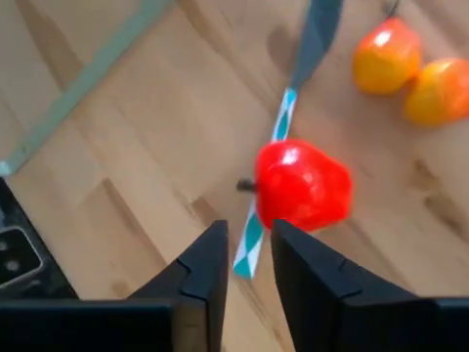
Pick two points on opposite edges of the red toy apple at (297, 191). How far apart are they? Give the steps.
Real span ≈ 5.7 cm
Endpoints: (256, 164), (340, 220)
Span in pixels = √((340 − 256)² + (220 − 164)²) = 101 px
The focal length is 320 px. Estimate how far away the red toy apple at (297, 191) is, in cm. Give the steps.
Distance from the camera = focal length × real span / span in pixels = 320 × 5.7 / 101 = 18.1 cm
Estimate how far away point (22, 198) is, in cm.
27.8
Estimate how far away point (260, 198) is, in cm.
18.6
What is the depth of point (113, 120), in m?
0.237
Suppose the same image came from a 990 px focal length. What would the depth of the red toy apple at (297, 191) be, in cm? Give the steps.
Distance from the camera = focal length × real span / span in pixels = 990 × 5.7 / 101 = 55.9 cm
